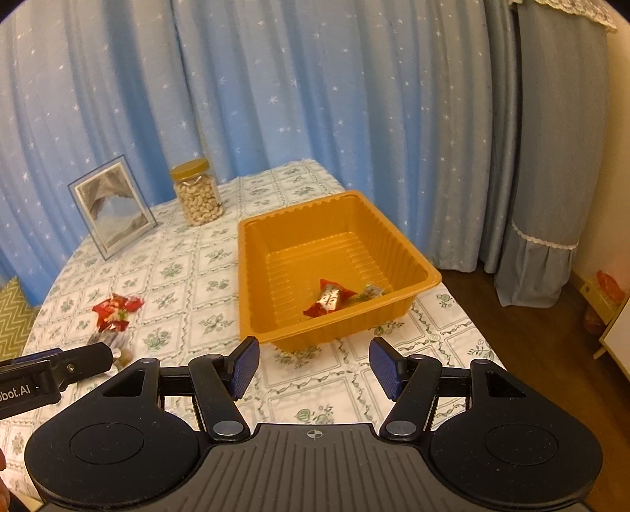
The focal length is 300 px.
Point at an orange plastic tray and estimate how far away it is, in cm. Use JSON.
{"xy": [338, 237], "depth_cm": 50.9}
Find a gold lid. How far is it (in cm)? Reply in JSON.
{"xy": [197, 166], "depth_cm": 59.5}
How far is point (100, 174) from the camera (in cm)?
56.4
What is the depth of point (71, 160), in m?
0.706
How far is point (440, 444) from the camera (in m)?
0.049
